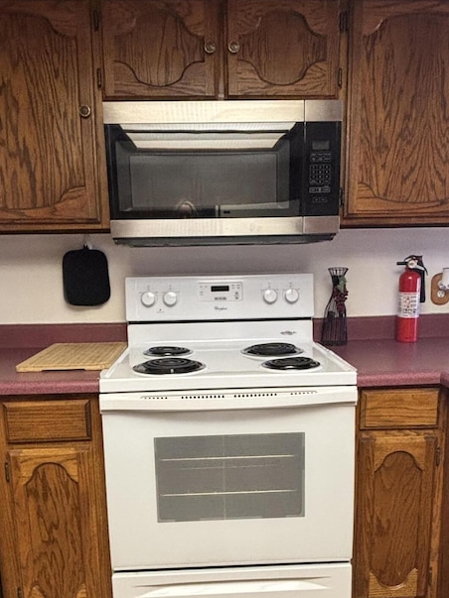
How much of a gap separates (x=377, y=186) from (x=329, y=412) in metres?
0.80

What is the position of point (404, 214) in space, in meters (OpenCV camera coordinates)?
(0.62, -0.29, 1.87)

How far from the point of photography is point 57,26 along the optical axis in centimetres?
173

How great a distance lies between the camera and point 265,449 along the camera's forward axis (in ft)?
5.14

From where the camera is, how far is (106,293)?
6.77ft

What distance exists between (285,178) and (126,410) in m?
0.90

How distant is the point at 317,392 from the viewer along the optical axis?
5.04 feet

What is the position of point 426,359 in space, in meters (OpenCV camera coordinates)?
(0.68, 0.21, 1.78)

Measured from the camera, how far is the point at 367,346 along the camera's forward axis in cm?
200

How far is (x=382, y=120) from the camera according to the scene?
1828 mm

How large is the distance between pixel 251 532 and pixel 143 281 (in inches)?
38.1

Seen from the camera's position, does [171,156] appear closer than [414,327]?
Yes

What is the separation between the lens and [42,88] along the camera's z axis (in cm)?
174

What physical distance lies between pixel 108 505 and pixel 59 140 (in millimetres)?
1180

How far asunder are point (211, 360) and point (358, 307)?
2.44 feet

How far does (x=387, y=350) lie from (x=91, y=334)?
3.72 feet

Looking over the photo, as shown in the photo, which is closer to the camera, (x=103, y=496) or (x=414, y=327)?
(x=103, y=496)

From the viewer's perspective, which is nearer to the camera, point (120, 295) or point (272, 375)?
point (272, 375)

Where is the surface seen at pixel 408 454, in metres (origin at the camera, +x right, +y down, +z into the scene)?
(0.58, 0.50, 1.65)

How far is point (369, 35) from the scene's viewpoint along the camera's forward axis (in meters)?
1.80

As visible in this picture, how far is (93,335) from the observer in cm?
208
